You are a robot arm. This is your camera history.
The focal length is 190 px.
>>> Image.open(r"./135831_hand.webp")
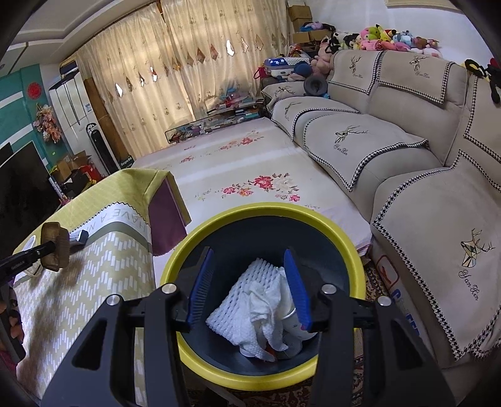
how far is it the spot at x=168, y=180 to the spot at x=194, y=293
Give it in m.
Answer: 0.44 metres
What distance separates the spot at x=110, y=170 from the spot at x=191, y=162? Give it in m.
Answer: 1.36 metres
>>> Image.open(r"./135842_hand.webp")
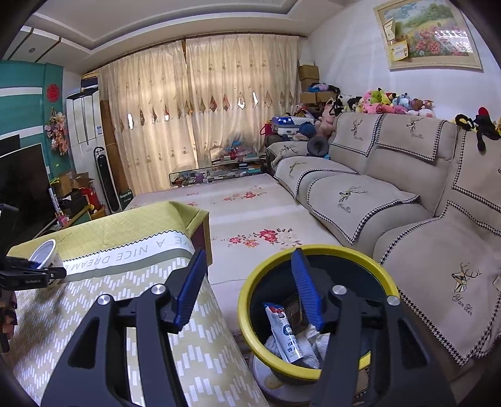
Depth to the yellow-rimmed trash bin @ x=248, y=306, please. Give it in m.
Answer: 0.23 metres
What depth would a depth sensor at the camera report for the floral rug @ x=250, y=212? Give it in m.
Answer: 1.53 metres
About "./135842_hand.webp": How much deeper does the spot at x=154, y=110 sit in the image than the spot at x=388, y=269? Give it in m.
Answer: 1.72 metres
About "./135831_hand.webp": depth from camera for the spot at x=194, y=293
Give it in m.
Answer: 0.08 metres
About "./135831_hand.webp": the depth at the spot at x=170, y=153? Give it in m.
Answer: 2.04 metres
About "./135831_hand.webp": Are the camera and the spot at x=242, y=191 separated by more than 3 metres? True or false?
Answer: false
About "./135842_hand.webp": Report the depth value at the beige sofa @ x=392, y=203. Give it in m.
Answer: 0.78 metres
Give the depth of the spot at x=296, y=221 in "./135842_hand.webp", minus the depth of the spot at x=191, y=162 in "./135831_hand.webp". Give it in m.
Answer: -0.31 metres
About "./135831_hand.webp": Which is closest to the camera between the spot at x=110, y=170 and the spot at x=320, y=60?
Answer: the spot at x=320, y=60
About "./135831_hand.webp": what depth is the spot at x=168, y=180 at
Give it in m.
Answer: 0.47 metres
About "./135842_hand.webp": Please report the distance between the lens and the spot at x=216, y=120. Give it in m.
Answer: 2.56 metres
